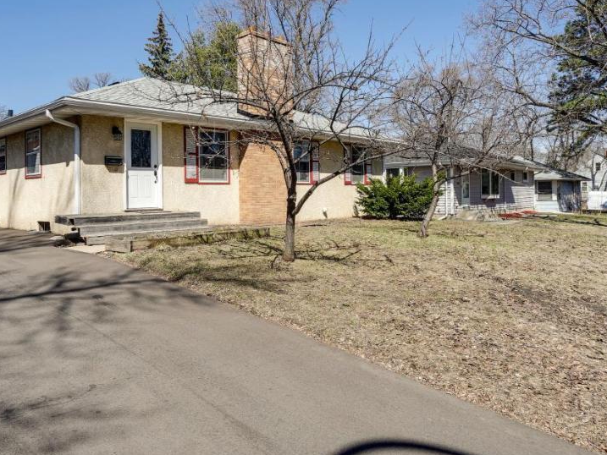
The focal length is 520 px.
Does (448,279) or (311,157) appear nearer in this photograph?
(448,279)

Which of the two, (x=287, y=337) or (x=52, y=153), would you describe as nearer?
(x=287, y=337)

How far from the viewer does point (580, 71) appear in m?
21.9

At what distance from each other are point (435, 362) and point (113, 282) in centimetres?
433

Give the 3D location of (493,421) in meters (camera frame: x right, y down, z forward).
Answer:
(1.28, 1.32, 3.76)

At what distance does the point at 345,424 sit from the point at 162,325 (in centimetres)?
251

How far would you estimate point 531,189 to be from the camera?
3178 cm

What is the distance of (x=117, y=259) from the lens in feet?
27.8

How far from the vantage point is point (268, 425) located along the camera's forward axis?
3.44 meters

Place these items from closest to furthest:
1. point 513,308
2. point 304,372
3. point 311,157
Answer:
point 304,372
point 513,308
point 311,157

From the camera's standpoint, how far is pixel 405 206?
18326mm

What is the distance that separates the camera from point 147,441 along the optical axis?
3.11 metres

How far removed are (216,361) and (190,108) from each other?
8.78 meters

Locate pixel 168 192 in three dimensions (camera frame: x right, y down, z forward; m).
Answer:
(-3.37, -0.88, 12.54)

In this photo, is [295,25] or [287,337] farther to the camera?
[295,25]

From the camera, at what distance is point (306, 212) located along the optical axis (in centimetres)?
1665

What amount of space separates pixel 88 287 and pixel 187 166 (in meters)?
6.78

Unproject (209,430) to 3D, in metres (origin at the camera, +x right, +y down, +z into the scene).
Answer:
(-0.60, 1.27, 3.32)

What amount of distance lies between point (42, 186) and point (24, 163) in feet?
5.34

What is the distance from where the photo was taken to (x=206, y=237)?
10259 mm

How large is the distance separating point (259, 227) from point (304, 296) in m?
7.14

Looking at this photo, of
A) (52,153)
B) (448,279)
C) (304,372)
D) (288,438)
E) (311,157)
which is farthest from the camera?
(311,157)

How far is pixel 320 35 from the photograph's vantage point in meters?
8.28
